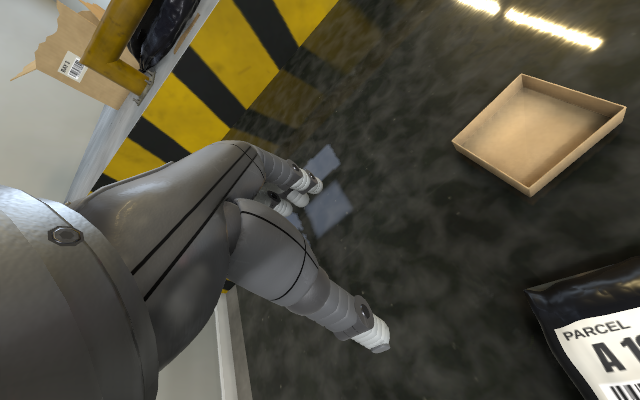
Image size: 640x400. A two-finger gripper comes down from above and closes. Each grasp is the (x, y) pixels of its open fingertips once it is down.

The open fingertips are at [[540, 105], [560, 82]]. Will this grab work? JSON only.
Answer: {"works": true}

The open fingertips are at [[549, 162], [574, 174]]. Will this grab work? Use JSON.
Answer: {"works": true}

